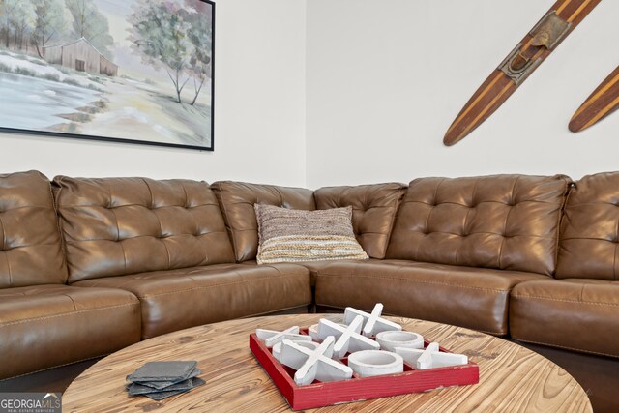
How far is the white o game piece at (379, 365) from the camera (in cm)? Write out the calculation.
Opposite edges: (348, 365), (403, 360)
Real span ≈ 10.6 cm
Span in the image = √((403 − 348)² + (365 − 360)²) = 55 px
Focal length ≈ 470 px
Depth = focal length × real span ÷ span in the image = 470 × 10.6 ÷ 55 = 90.6 cm
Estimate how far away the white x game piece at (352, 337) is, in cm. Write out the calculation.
Opposite edges: (317, 329), (379, 347)
Real span ≈ 13.9 cm
Span in the image = √((379 − 317)² + (347 − 329)²) = 65 px
Depth = focal length × real span ÷ span in the image = 470 × 13.9 ÷ 65 = 100.5 cm
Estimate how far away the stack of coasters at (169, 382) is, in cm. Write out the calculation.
Opposite edges: (126, 383), (204, 380)
Real span ≈ 14.3 cm
Span in the image = √((204 − 126)² + (383 − 380)²) = 78 px
Depth = focal length × real span ÷ span in the image = 470 × 14.3 ÷ 78 = 86.2 cm
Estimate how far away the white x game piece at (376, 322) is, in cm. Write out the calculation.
Opposite edges: (345, 308), (402, 329)
Real span ≈ 14.7 cm
Span in the image = √((402 − 345)² + (329 − 308)²) = 61 px
Depth = focal length × real span ÷ span in the image = 470 × 14.7 ÷ 61 = 113.3 cm
